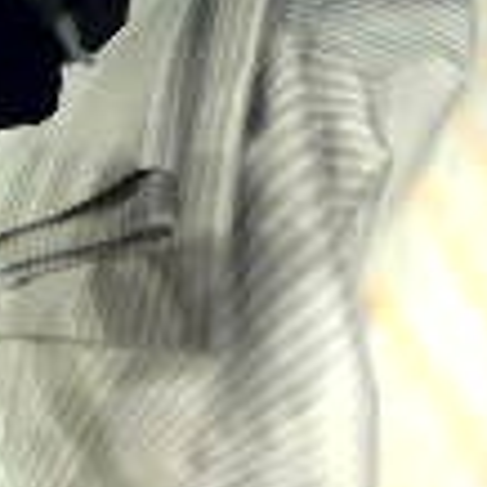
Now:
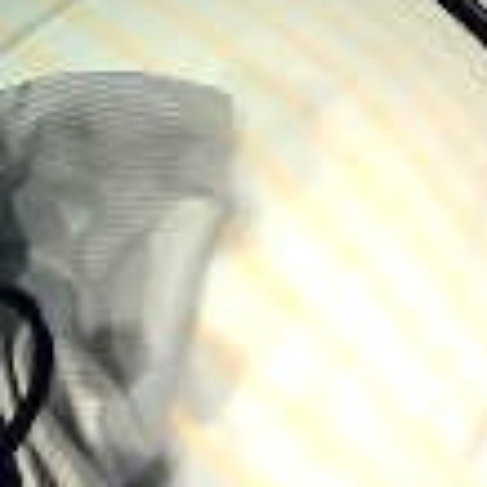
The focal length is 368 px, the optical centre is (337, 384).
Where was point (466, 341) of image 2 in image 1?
out of view
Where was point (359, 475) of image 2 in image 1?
out of view
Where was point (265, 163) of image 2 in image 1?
out of view
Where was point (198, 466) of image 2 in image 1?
[397, 376]
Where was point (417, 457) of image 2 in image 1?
out of view
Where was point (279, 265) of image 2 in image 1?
out of view
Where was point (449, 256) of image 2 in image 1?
out of view
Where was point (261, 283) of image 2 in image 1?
out of view
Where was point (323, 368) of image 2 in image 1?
out of view
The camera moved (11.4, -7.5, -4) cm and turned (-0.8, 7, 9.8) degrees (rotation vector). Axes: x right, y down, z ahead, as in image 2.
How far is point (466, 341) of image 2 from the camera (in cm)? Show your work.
Same point in image 1: out of view, so can't triangulate
Depth by eye ≈ 33.1 cm
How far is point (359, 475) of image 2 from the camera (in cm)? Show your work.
Same point in image 1: out of view, so can't triangulate
Depth by eye ≈ 30.6 cm
